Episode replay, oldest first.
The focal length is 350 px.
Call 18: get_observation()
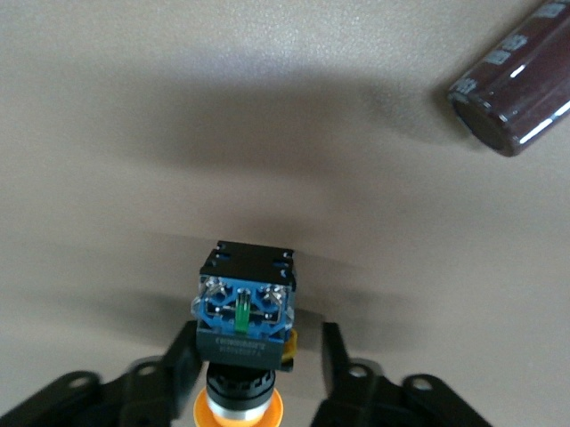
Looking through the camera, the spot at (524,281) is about 143 millimeters away.
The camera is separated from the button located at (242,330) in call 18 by 125 millimeters.
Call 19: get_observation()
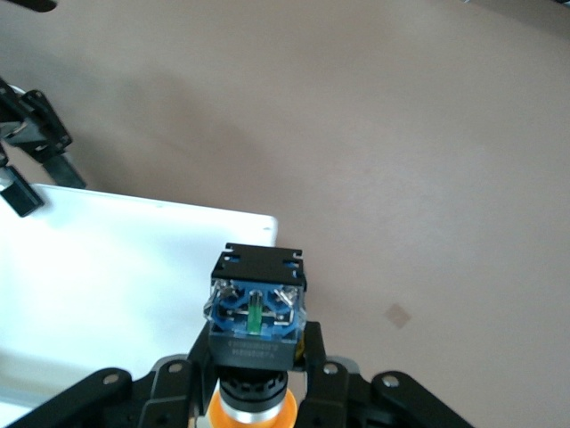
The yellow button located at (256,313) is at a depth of 123 millimeters.
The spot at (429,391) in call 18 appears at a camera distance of 102 millimeters.
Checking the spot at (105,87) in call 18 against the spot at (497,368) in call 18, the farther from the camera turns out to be the spot at (497,368) in call 18.
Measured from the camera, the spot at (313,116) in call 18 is 124 millimeters away.
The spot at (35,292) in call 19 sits 322 millimeters from the camera.
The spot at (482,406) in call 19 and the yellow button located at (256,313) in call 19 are 484 millimeters apart.
